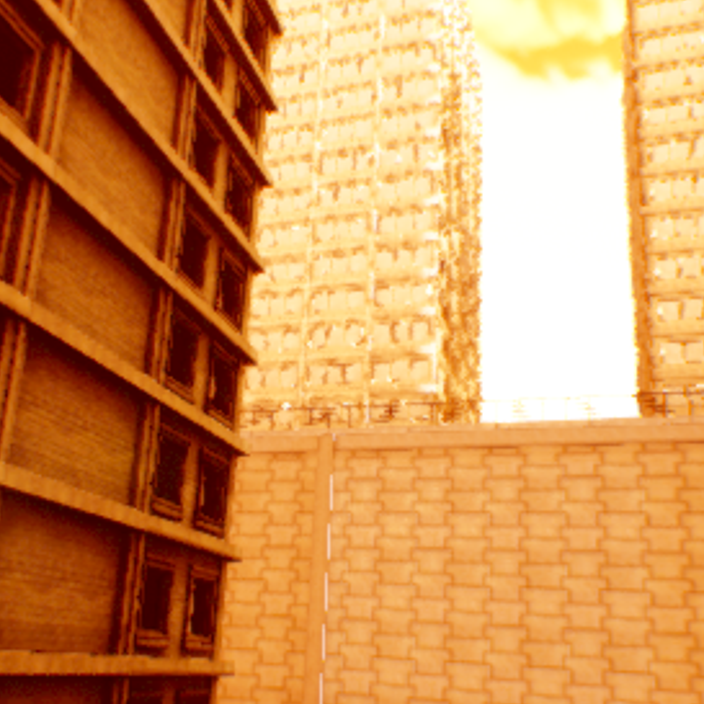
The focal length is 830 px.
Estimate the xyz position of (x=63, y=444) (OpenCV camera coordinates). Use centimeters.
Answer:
(-580, 190, 1606)

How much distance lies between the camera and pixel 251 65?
2628cm

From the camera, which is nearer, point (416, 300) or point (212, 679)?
point (212, 679)

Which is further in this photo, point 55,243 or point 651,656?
point 651,656

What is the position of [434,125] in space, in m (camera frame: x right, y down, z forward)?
(6.23, -17.45, 66.87)

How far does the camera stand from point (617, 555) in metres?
43.0

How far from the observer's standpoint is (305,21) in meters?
74.6

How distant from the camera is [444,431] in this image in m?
47.7

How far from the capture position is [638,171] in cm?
6505

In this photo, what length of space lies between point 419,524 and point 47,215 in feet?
113

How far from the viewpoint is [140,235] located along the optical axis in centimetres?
1966

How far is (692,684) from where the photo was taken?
1572 inches

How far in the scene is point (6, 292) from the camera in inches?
561

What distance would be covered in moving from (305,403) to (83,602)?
4516 centimetres

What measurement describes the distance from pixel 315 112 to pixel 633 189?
27009 millimetres

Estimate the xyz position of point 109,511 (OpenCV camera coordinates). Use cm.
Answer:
(-510, 339, 1675)

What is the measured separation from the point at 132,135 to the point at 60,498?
9.01m

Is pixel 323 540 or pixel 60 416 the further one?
pixel 323 540

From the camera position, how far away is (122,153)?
19169 millimetres

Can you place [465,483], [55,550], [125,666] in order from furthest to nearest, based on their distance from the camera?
1. [465,483]
2. [125,666]
3. [55,550]

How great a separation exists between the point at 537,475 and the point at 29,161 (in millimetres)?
35911

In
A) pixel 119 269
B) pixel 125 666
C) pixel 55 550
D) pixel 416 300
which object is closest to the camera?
pixel 55 550

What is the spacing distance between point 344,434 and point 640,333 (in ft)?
96.0
